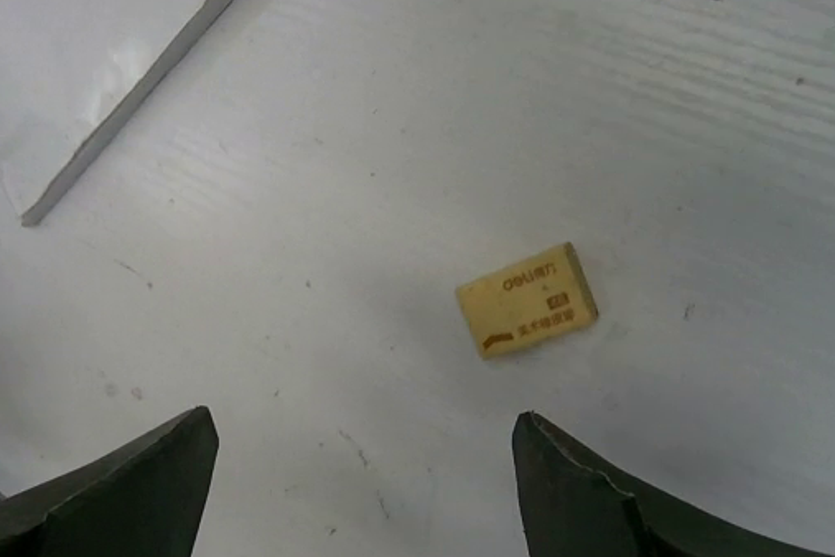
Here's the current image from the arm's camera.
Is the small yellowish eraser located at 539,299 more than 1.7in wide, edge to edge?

no

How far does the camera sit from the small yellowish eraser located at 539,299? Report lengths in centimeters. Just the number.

16.8

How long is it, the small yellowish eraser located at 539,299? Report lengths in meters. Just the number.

0.032

